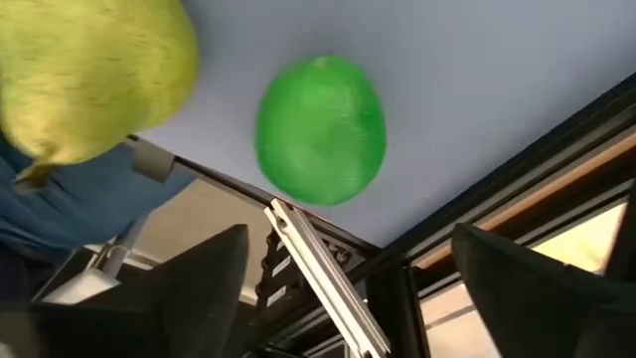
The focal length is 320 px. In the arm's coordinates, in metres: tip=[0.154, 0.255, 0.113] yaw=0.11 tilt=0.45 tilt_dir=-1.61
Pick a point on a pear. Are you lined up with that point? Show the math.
Pear: pixel (90, 80)
Going straight down, the gripper lands at: (351, 142)
Error right in the picture ≈ -0.098 m
Error up in the picture ≈ 0.032 m
Picture right, in the arm's axes = (cos(yaw), sin(yaw)) = (cos(0.11), sin(0.11)) = (0.994, 0.110)
Picture up, in the arm's axes = (-sin(yaw), cos(yaw)) = (-0.110, 0.994)
Move = error right * picture right + error up * picture up = -0.098 * (0.994, 0.110) + 0.032 * (-0.110, 0.994) = (-0.101, 0.021) m
Target = tip + move = (0.154, 0.255) + (-0.101, 0.021) = (0.053, 0.276) m
Length of the move = sqrt((-0.101)^2 + 0.021^2) = 0.103 m
Lined up (within 0.02 m)? 0.103 >= 0.02, so no
